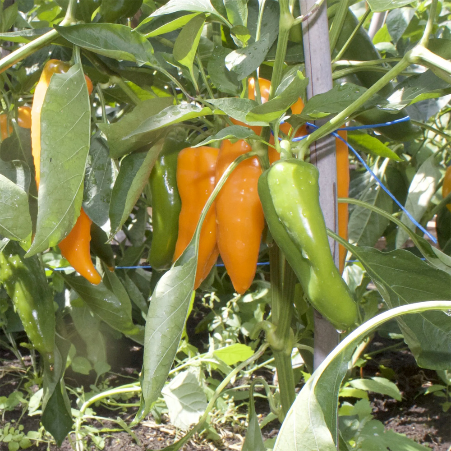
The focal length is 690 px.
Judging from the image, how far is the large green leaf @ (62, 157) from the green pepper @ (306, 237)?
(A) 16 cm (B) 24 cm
(A) 16 cm
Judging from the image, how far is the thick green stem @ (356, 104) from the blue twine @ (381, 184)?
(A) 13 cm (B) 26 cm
(A) 13 cm
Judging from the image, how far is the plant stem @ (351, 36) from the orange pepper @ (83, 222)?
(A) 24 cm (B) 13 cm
(A) 24 cm
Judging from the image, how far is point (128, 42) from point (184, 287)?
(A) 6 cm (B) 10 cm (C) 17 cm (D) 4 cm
(C) 17 cm
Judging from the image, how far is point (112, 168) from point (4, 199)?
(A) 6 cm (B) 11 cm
(B) 11 cm
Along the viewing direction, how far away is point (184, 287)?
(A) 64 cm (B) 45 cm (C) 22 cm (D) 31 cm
(B) 45 cm
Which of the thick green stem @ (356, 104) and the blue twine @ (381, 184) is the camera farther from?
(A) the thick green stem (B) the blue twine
(B) the blue twine
